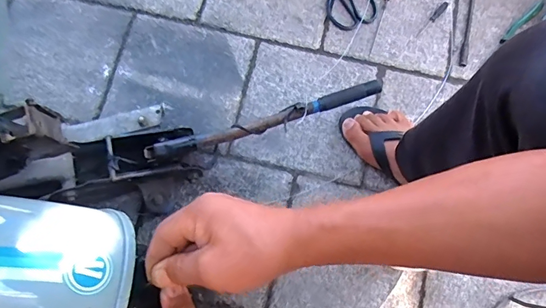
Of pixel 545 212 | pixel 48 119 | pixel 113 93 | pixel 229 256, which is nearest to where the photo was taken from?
pixel 545 212

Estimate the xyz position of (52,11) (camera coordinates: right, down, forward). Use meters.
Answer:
(-0.437, -0.282, 0.851)

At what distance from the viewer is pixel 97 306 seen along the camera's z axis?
14.44 inches

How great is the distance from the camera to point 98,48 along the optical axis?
32.87 inches

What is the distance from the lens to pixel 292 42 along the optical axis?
2.788ft

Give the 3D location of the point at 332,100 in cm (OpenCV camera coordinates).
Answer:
(9.1, -8.3, 66.2)

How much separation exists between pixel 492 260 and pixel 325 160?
50.0 cm

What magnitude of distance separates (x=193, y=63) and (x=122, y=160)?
0.26 metres

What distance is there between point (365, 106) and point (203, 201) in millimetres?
514

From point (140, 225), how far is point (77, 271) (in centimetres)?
42.1

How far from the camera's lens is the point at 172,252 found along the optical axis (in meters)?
0.38

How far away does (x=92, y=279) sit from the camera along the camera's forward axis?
33.7 centimetres

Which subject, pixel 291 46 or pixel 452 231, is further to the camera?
pixel 291 46

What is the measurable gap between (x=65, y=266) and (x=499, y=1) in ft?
2.99

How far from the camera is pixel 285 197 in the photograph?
2.524 feet

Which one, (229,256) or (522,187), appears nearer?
(522,187)

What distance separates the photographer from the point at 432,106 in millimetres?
825

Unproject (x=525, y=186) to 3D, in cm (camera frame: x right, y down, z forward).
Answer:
(16.0, 2.0, 27.3)

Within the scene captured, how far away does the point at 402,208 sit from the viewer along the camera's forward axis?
0.31 meters

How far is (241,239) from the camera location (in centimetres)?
34.3

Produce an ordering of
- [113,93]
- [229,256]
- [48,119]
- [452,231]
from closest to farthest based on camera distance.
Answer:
1. [452,231]
2. [229,256]
3. [48,119]
4. [113,93]

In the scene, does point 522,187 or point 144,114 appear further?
point 144,114

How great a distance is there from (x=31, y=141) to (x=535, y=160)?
520mm
